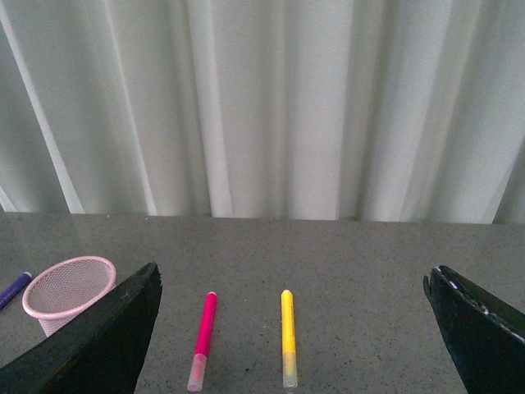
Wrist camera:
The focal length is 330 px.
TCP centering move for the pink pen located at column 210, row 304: left: 8 cm, then down: 27 cm
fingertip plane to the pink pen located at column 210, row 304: 23 cm
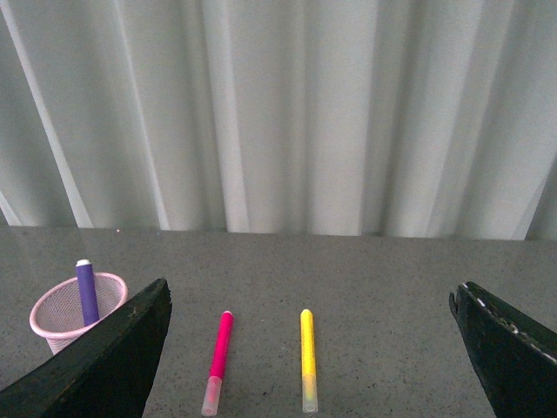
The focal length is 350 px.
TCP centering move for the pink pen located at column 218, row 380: left: 7 cm, then down: 27 cm
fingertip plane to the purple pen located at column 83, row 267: 21 cm
